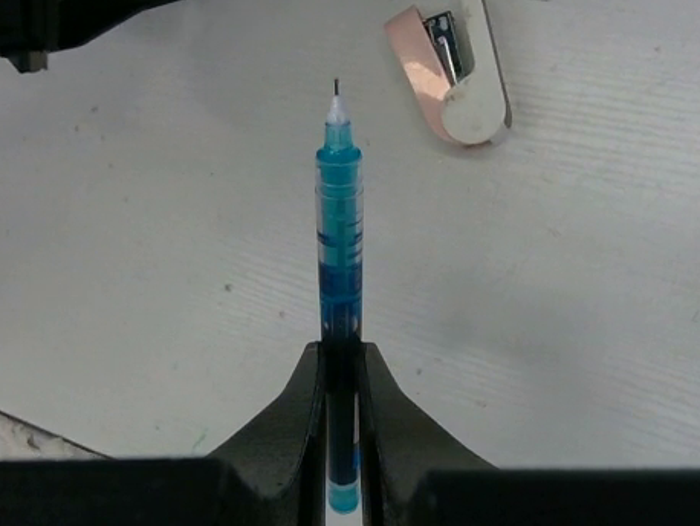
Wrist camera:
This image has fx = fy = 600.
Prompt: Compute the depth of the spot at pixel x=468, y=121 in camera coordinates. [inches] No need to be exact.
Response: 9 inches or so.

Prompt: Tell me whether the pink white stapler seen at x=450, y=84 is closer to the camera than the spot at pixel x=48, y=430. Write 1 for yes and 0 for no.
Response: 1

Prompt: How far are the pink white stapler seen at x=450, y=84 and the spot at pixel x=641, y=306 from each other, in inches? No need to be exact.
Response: Roughly 5 inches in a straight line.

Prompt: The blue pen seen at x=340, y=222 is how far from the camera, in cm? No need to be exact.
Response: Its depth is about 12 centimetres.

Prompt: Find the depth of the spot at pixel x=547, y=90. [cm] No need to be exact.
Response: About 25 centimetres from the camera.

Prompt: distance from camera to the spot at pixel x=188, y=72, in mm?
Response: Maybe 304 millimetres.

